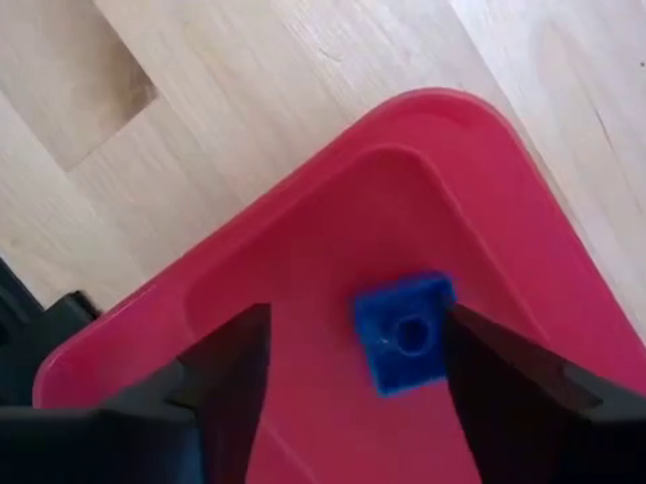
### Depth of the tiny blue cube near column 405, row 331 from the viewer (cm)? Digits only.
14.2

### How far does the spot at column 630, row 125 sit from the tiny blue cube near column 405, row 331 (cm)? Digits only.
9.9

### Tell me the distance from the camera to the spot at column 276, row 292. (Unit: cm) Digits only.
16.2

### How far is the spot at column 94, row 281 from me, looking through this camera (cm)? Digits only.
16.5

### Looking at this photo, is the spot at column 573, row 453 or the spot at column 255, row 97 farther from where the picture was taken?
spot at column 255, row 97

